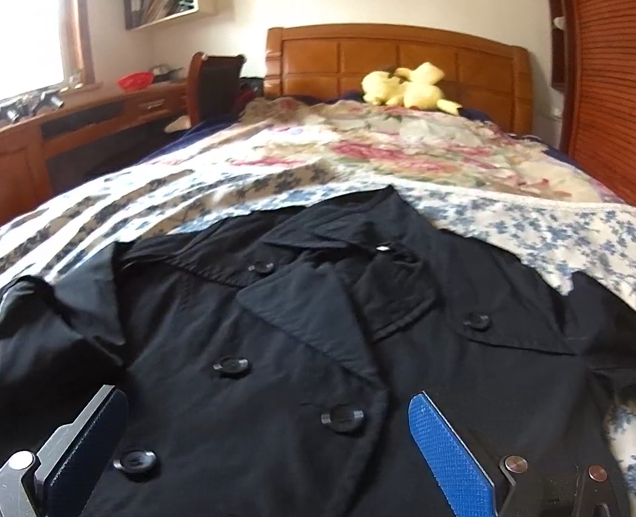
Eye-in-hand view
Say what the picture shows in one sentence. The picture shows a gripper in front of a black buttoned coat laid out on a bed with floral bedding in a bedroom.
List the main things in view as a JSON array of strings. ["black coat", "bed", "floral bedding", "wooden headboard", "yellow plush toy", "wooden desk", "chair", "red bowl", "window", "wall shelf", "gripper jaws"]
Along the viewing direction, how far away is the headboard at pixel (394, 53)? Measure in centimetres. 152.6 cm
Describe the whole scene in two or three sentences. A black coat with large buttons is spread out on a bed covered with floral bedding, and two gripper jaws with blue pads reach in from the bottom edge. A yellow plush toy rests near the wooden headboard. On the left, a wooden desk with a red bowl on it stands by a bright window.
